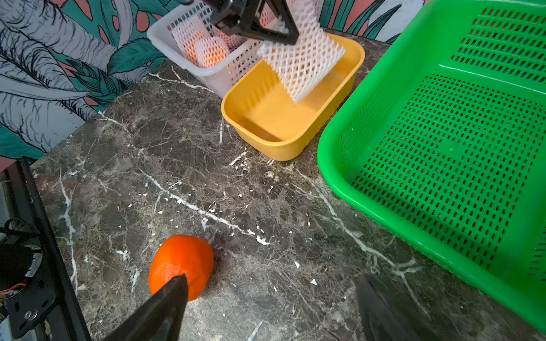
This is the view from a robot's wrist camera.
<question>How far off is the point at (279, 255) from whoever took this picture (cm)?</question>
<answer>~26.7 cm</answer>
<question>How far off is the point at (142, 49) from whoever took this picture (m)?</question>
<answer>~0.550 m</answer>
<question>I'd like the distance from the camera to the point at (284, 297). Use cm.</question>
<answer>~24.4 cm</answer>
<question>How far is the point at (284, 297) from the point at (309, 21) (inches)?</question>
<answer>~13.5 in</answer>
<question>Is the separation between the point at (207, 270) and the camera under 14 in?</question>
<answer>yes</answer>
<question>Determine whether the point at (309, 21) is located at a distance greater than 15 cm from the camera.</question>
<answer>yes</answer>
